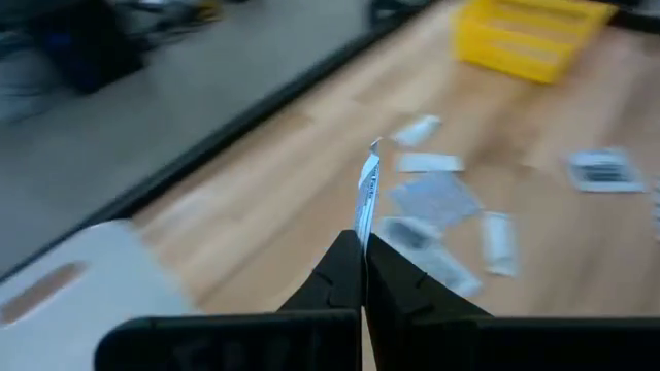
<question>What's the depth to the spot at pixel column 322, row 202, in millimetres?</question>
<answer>330</answer>
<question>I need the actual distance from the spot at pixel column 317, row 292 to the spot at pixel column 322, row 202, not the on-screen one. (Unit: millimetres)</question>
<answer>263</answer>
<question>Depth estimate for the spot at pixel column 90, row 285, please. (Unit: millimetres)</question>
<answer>251</answer>
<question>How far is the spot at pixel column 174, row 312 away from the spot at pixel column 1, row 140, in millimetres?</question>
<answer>1121</answer>
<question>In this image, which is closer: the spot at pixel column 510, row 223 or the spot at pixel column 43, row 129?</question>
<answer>spot at pixel column 510, row 223</answer>
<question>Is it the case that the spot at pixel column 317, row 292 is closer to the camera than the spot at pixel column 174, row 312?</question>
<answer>yes</answer>
